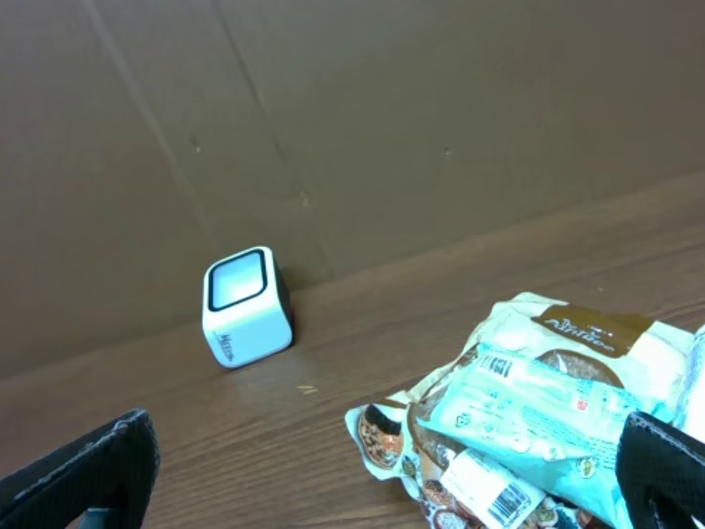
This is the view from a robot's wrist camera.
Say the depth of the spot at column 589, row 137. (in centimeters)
Somewhere near 54.3 centimeters.
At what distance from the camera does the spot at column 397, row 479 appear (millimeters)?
It's 321 millimeters away.
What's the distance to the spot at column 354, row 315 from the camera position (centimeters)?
Looks like 54.8 centimeters.
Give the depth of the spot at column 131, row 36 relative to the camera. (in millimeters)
Close to 561 millimeters.
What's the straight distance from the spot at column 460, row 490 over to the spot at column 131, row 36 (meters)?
About 0.581 meters, straight-line.
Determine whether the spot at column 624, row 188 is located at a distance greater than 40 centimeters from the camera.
yes
